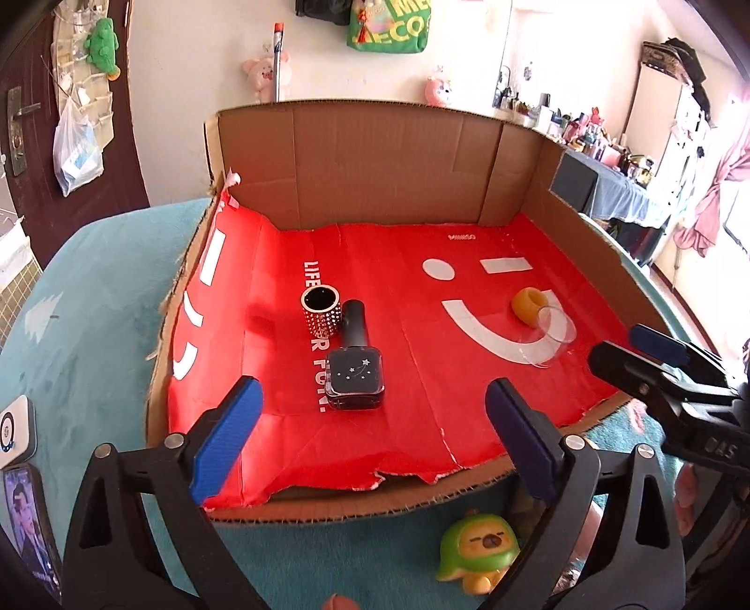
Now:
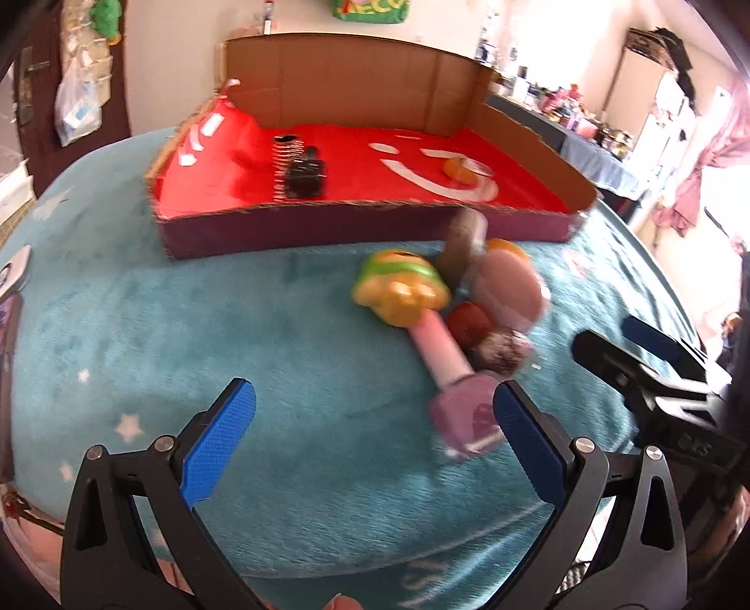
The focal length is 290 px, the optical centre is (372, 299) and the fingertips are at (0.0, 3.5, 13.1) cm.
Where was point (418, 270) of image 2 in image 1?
[502, 561]
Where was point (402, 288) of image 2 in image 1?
[485, 583]
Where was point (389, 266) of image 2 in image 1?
[473, 563]
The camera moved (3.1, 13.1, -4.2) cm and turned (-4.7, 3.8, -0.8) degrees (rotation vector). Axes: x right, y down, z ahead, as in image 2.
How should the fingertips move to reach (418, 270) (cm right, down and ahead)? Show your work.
In image 1: (502, 561)
Lens distortion: too large to triangulate
Depth ~ 13.7 cm
Right of the camera = (x - centre x) * depth / focal length = (418 - 372) * 13.7 / 290 = 2.2 cm
Down from the camera = (y - centre y) * depth / focal length = (270 - 299) * 13.7 / 290 = -1.4 cm
Offset = (right, down, depth) - fingertips = (2.2, -1.4, 13.7) - (0.0, 3.5, 13.1) = (2.2, -4.9, 0.6) cm
Between the fingers? no
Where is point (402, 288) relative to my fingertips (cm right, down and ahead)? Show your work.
In image 1: (485, 583)
Lens distortion: too large to triangulate
Depth ~ 13.3 cm
Right of the camera = (x - centre x) * depth / focal length = (402 - 372) * 13.3 / 290 = 1.4 cm
Down from the camera = (y - centre y) * depth / focal length = (288 - 299) * 13.3 / 290 = -0.5 cm
Offset = (right, down, depth) - fingertips = (1.4, -0.5, 13.3) - (0.0, 3.5, 13.1) = (1.4, -4.0, 0.2) cm
Between the fingers? no
